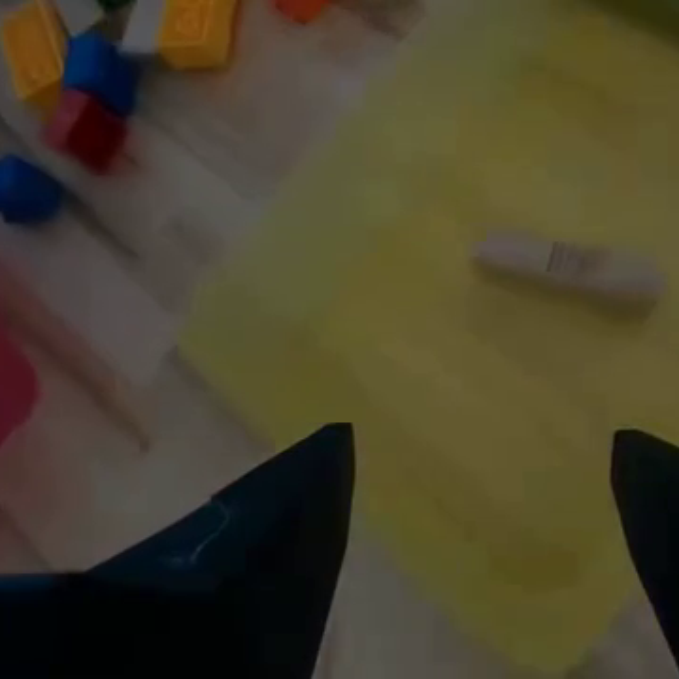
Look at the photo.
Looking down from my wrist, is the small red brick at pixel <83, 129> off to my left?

yes

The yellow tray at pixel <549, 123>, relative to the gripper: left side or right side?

right

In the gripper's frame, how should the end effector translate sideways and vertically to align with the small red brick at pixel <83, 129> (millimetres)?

left 199, then up 48

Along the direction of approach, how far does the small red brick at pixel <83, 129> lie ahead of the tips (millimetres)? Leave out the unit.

251

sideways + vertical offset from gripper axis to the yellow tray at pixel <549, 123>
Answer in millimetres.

right 44, then up 51

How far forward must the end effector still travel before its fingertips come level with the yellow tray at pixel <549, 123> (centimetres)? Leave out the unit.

21.5

